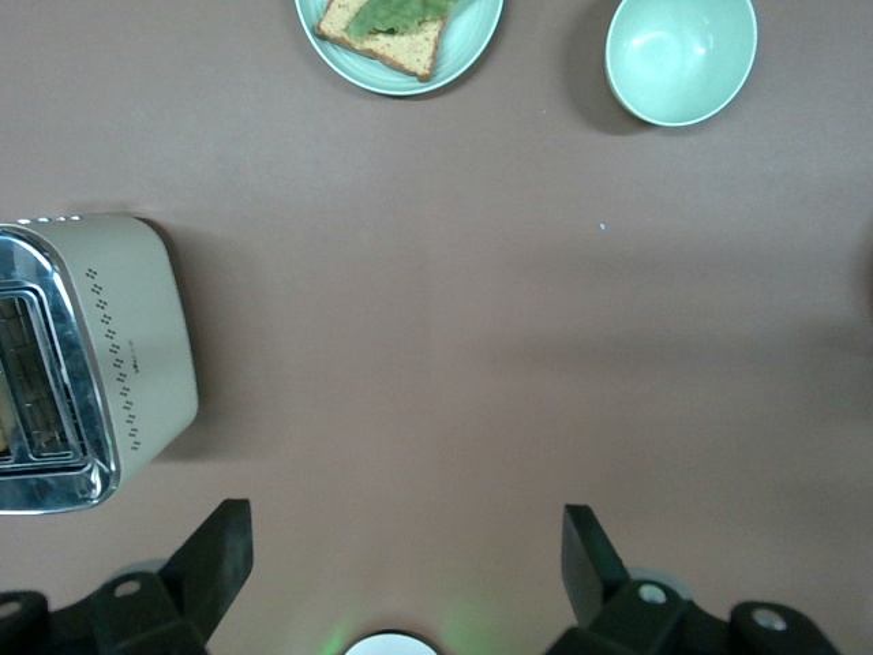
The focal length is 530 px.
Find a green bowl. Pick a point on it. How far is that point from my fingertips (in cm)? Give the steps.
Where the fingertips would meet: pixel (407, 533), depth ≈ 16.4 cm
Green bowl: pixel (681, 56), depth ≈ 51.1 cm
Forward = object depth - fingertip depth = 51.1 - 16.4 = 34.7 cm
Right of the fingertips ≈ 24.5 cm
Down from the fingertips ≈ -33.2 cm
Total distance = sqrt(forward^2 + right^2 + down^2) = sqrt(34.7^2 + 24.5^2 + (-33.2)^2) = 53.9 cm
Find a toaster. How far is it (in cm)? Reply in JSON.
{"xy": [124, 355], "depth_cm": 46.9}
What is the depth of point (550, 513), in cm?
65.4
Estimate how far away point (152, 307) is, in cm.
51.6
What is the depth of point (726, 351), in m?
0.600
